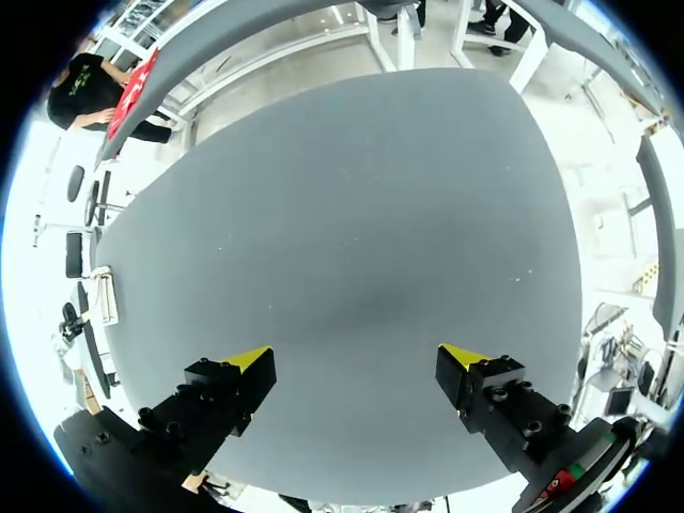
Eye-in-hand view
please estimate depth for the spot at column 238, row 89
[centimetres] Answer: Approximately 113.6 cm.
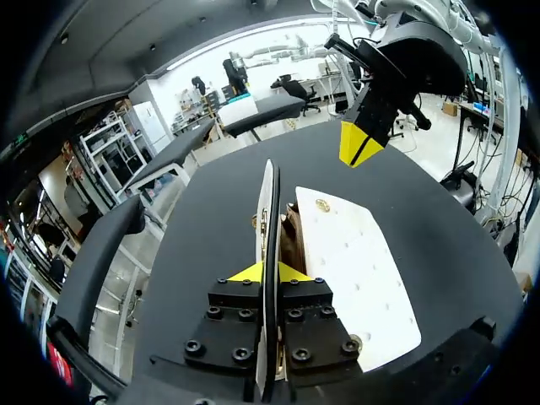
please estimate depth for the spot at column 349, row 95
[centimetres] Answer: Approximately 170.2 cm.
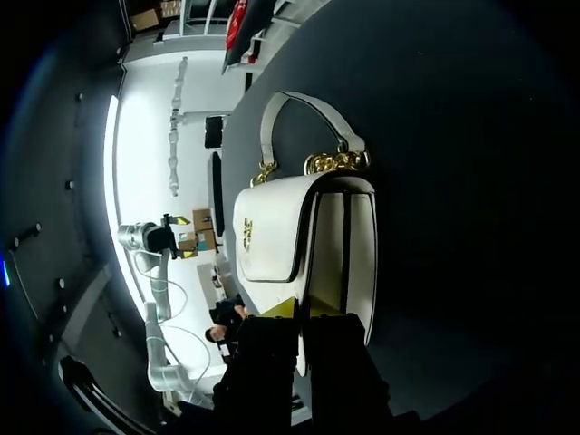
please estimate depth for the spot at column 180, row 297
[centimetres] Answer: Approximately 279.2 cm.
